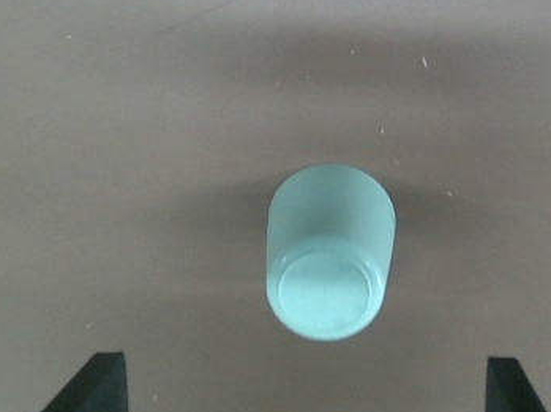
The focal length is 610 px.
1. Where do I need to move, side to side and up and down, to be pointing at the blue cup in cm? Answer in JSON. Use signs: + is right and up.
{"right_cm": 0.0, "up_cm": 1.0}
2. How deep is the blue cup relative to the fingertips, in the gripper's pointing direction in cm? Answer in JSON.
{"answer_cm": 15.0}
